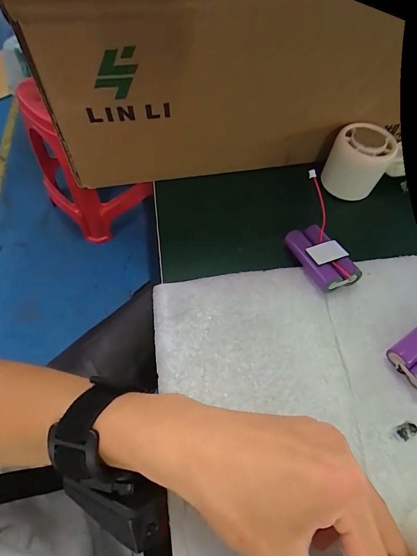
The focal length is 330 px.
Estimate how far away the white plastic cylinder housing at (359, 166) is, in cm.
33.7
